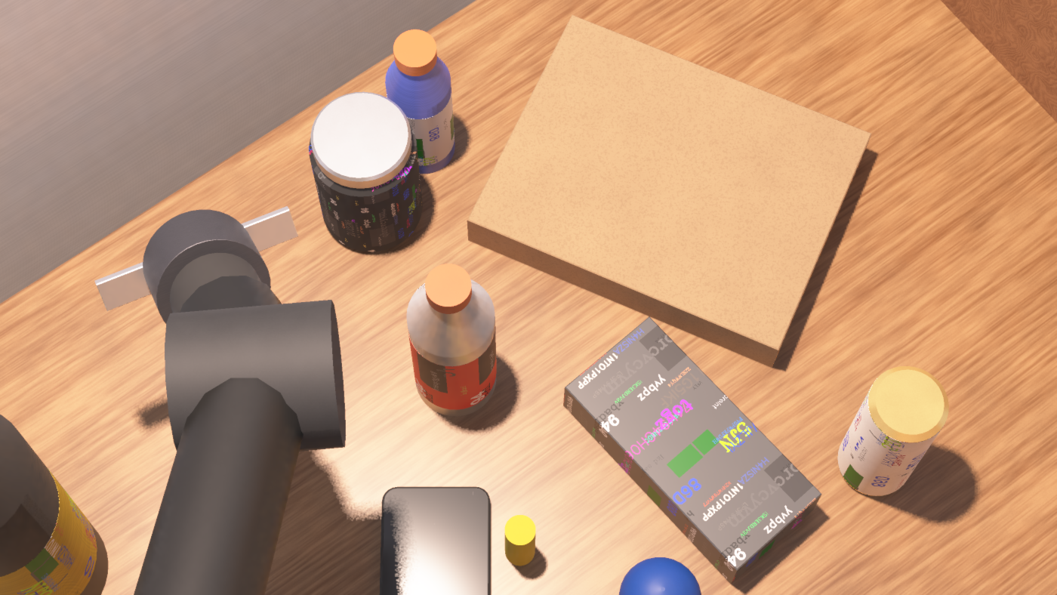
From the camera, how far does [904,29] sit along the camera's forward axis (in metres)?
1.493

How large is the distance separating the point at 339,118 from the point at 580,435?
28.6 cm

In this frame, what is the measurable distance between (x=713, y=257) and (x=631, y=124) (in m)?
0.123

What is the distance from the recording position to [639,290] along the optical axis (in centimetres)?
136.6

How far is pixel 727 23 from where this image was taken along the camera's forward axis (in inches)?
58.80

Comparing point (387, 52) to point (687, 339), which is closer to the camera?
point (687, 339)

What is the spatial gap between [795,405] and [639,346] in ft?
0.416

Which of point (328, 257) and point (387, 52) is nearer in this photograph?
point (328, 257)

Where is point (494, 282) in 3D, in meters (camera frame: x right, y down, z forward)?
(-0.026, -0.011, 1.408)

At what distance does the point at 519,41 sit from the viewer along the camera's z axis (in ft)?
4.875

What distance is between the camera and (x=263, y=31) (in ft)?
5.033

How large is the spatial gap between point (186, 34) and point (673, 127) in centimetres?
38.6

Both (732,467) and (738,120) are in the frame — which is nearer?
(732,467)

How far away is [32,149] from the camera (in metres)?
1.455

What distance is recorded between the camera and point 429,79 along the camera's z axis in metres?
1.326

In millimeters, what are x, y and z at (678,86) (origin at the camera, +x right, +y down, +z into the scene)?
(114, -160, 1429)

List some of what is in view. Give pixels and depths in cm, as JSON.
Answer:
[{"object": "box", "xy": [690, 449], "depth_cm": 131.7}]

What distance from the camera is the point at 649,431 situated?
1.322 meters
